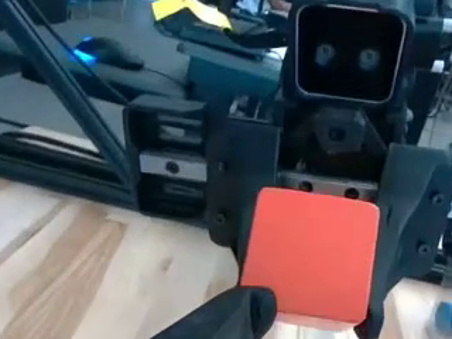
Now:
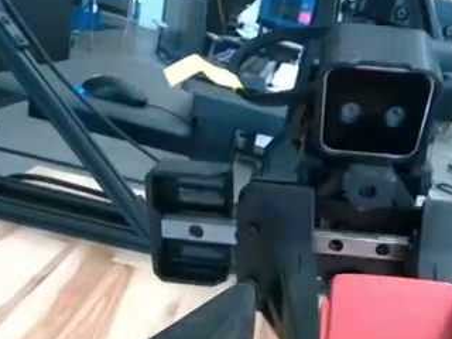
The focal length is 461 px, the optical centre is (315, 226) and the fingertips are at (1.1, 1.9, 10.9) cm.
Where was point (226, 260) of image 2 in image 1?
[203, 199]
